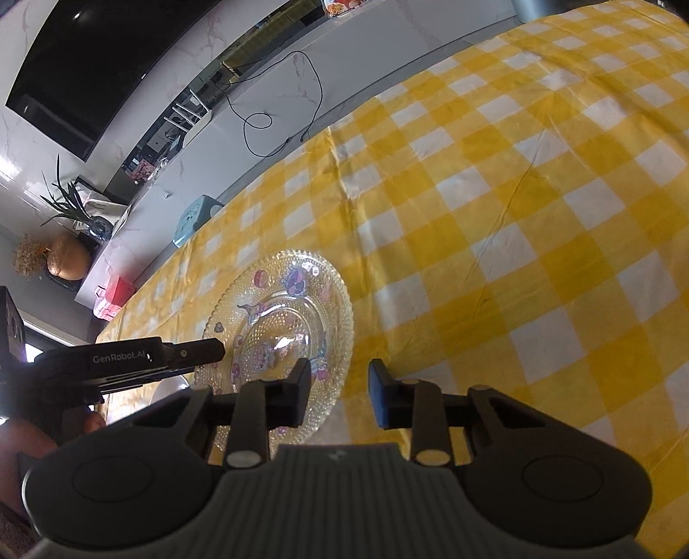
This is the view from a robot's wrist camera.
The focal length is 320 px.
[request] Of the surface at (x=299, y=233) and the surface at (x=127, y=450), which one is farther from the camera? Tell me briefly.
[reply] That would be the surface at (x=299, y=233).
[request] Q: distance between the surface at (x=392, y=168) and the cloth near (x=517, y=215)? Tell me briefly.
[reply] Roughly 10.5 cm.
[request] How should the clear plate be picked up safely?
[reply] Grip it gently by the rim and keep it level, as it may be breakable.
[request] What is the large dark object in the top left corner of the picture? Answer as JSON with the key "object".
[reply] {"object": "black screen"}
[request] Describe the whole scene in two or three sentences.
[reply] A clear, textured plate with small colourful decorations lies on a table covered in a yellow and white checked cloth. Black gripper jaws are in the foreground, and another black device held by a hand is at the left. Behind the table are a pale marble-like wall, a dark screen, a loose black cable and a potted plant.
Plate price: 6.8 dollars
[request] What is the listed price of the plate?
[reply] The plate is listed at 6.8 dollars.
